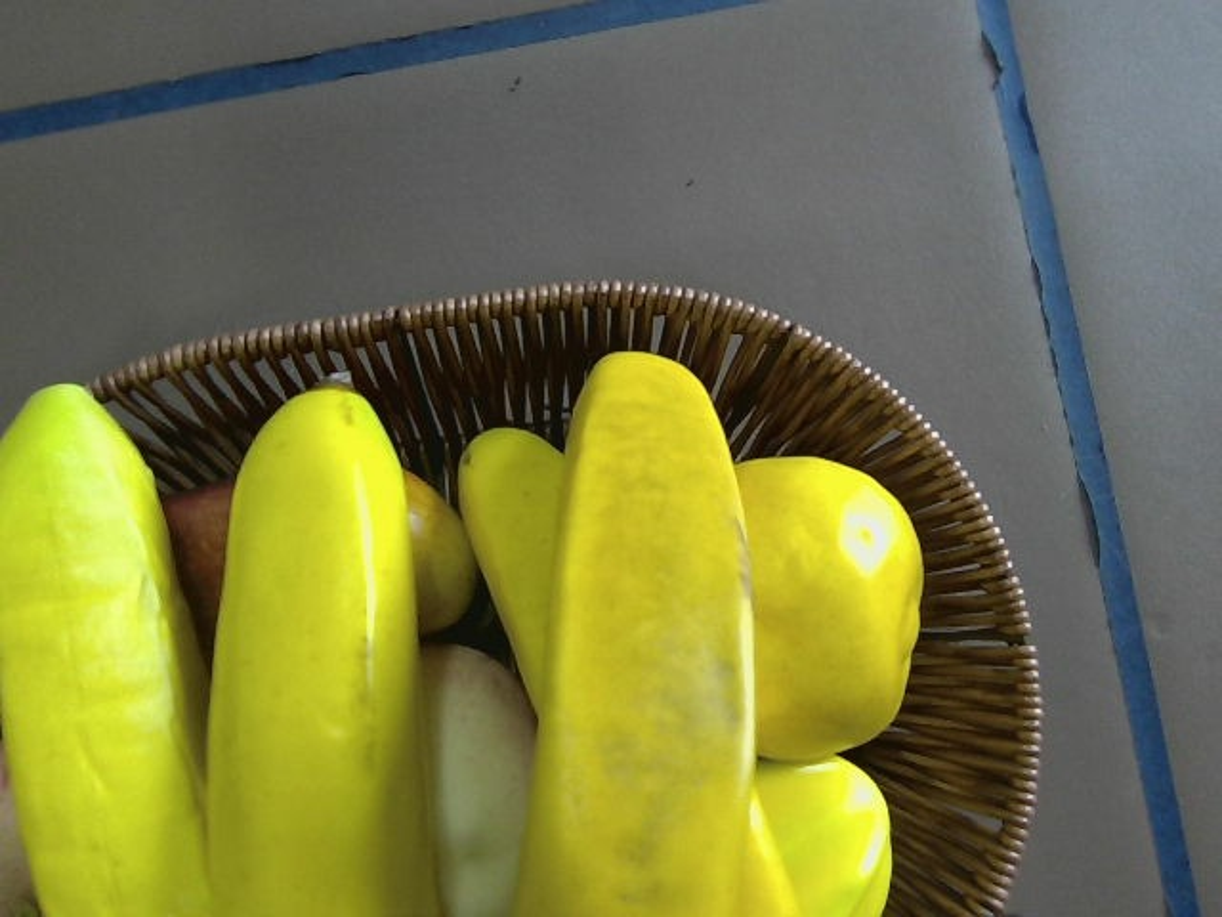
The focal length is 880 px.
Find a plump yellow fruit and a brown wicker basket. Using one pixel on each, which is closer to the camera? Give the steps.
Plump yellow fruit: pixel (837, 574), depth ≈ 20.7 cm
Brown wicker basket: pixel (455, 367), depth ≈ 25.1 cm
Depths: 20.7 < 25.1
Closer to the camera: plump yellow fruit
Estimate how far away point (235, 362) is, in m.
0.246
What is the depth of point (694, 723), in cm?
14.7
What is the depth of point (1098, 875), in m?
0.280
